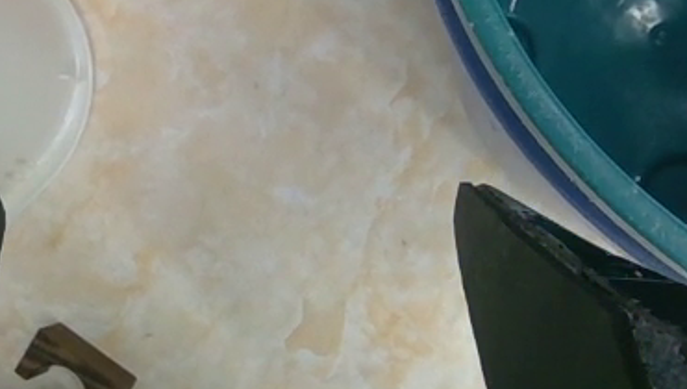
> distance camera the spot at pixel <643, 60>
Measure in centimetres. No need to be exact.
Approximately 42 cm
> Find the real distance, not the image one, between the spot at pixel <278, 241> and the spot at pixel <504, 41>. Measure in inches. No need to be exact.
Approximately 13 in
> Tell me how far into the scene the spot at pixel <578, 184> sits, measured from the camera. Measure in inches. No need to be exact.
Approximately 6 in
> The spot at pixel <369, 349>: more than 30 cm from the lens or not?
Yes
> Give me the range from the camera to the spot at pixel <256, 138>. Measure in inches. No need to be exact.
Approximately 19 in
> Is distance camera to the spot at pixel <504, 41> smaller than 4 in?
No
